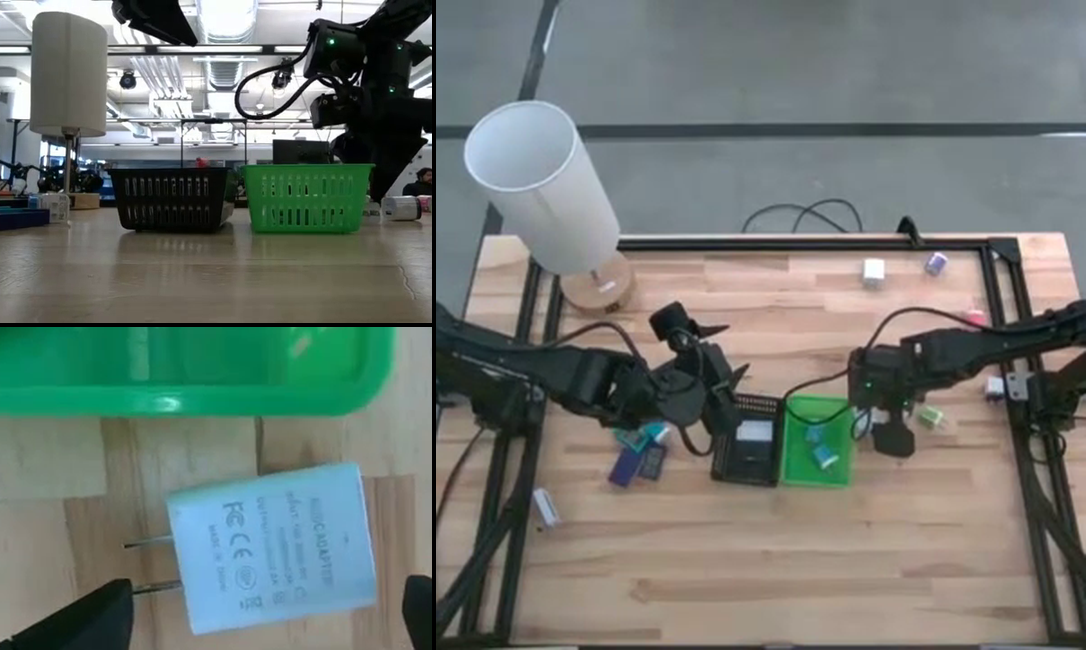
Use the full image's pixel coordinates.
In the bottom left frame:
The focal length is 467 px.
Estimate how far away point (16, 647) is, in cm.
7.1
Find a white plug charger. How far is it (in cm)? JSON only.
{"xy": [273, 549], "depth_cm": 11.0}
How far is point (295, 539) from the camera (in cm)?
10.9
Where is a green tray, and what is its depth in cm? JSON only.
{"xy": [209, 401], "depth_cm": 7.5}
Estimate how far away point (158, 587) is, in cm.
13.6
